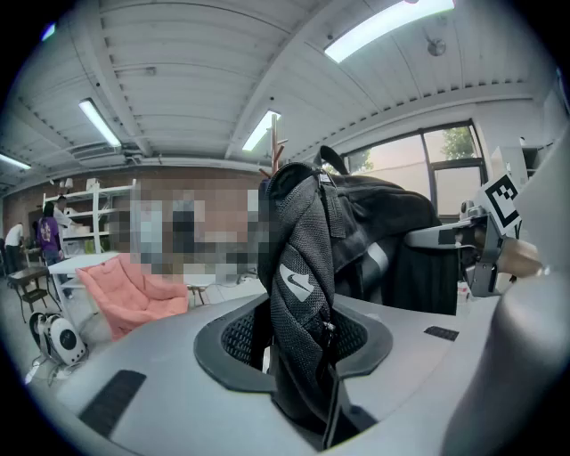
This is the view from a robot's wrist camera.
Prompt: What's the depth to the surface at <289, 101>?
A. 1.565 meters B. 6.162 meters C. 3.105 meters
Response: A.

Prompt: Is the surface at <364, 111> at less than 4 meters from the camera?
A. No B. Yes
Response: B.

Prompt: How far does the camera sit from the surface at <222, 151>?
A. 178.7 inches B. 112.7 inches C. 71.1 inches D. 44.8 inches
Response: B.

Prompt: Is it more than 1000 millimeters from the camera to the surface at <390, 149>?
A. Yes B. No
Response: A.

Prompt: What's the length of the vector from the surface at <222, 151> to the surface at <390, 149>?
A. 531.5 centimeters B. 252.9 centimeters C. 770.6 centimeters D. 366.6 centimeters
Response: D.

